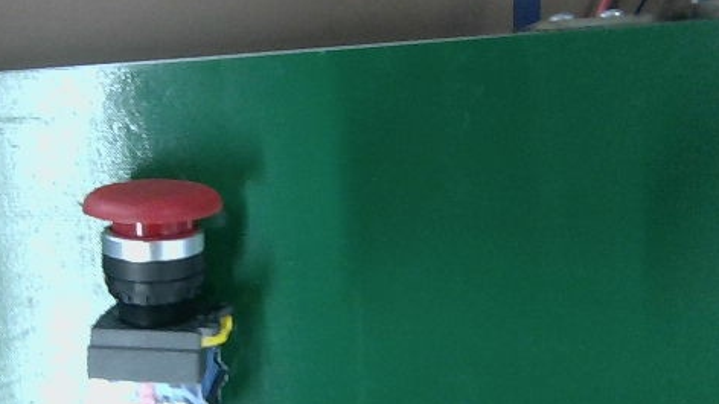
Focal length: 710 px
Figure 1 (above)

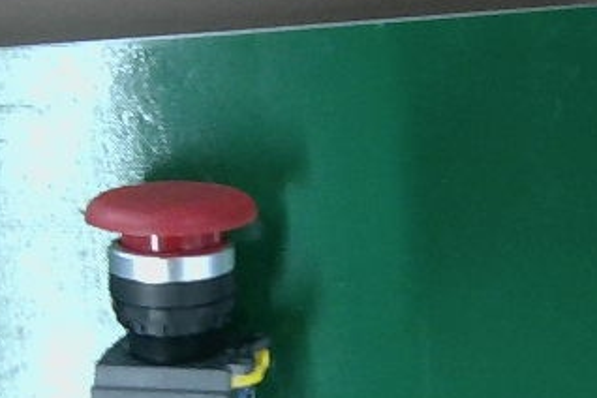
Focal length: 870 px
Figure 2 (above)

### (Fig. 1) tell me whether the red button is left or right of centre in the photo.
Left

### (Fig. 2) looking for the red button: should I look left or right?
Left

